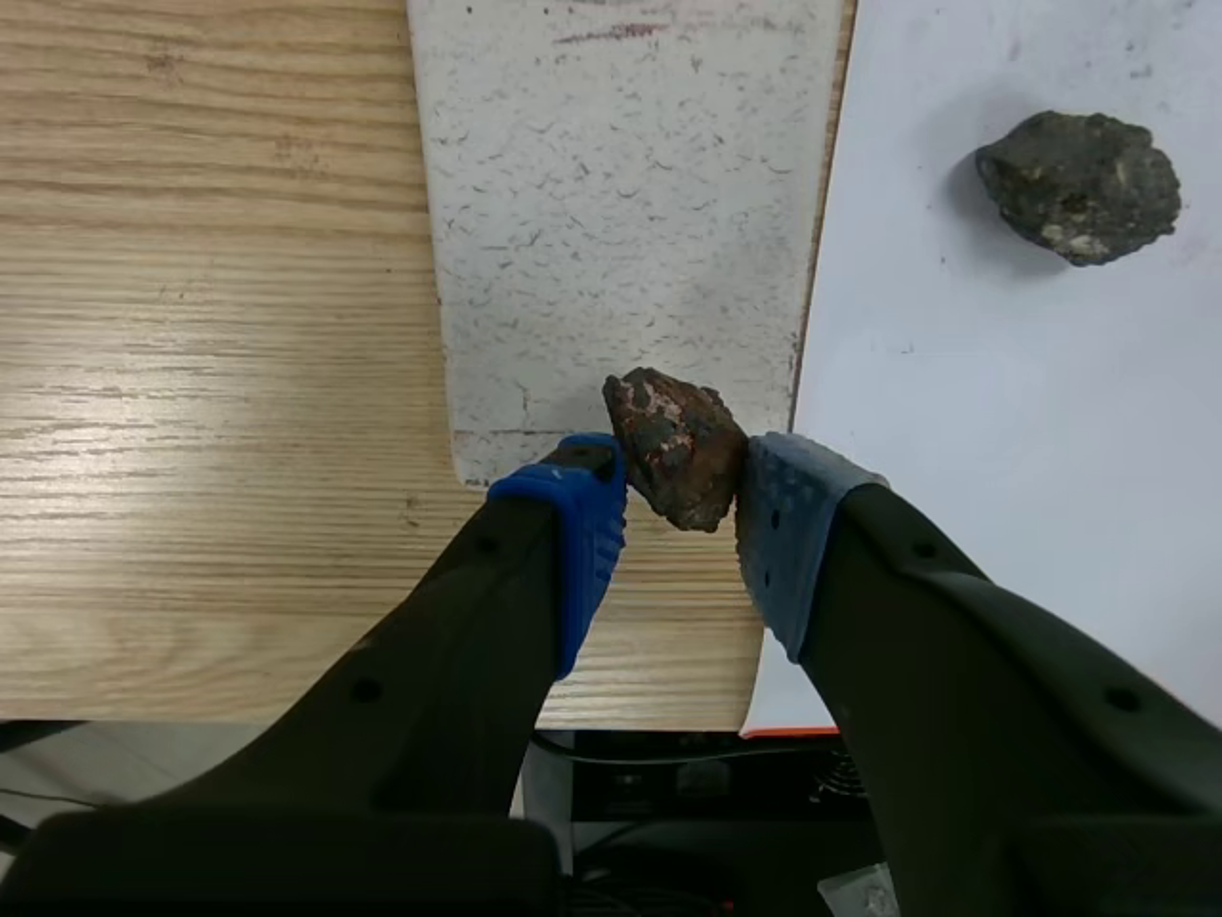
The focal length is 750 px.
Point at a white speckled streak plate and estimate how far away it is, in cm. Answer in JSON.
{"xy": [611, 213], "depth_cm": 11.7}
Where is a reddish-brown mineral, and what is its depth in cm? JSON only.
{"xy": [673, 446], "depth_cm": 12.7}
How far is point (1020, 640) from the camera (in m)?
0.08
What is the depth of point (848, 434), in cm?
14.7
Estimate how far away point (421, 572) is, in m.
0.16
